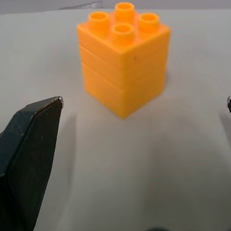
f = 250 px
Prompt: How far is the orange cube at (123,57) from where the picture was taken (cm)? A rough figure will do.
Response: 10 centimetres

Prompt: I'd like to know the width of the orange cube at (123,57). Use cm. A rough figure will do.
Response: 4 centimetres

